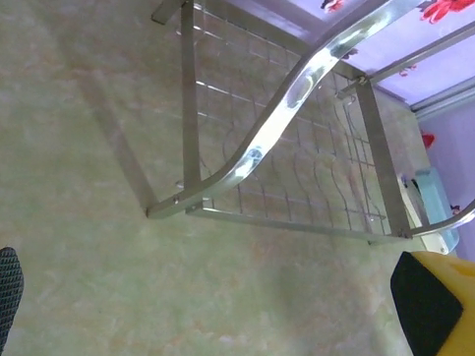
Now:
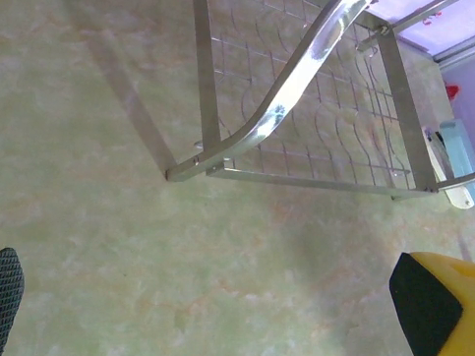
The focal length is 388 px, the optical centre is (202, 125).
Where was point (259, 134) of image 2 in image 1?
[237, 175]
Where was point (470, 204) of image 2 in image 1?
[445, 251]
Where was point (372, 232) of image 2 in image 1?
[348, 276]
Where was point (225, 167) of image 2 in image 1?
[204, 207]
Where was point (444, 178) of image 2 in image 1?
[419, 224]
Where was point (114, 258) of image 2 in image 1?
[90, 294]
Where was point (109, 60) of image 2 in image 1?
[98, 99]
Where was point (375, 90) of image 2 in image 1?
[353, 137]
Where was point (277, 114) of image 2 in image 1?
[254, 158]
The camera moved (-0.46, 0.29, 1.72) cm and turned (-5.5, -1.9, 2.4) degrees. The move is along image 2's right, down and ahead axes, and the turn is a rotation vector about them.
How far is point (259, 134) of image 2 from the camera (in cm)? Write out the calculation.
In image 1: (237, 175)
Lens distortion: small
Without the rotation = (237, 175) rotated by (5.5, 1.9, -2.4) degrees = (251, 136)
Shift in x = 251 - 259 = -8 px, too small to triangulate
Depth ~ 28.9 cm
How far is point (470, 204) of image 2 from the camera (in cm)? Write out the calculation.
In image 1: (445, 251)
Lens distortion: small
Without the rotation = (445, 251) rotated by (5.5, 1.9, -2.4) degrees = (461, 203)
Shift in x = 461 - 470 = -9 px, too small to triangulate
Depth ~ 64.6 cm
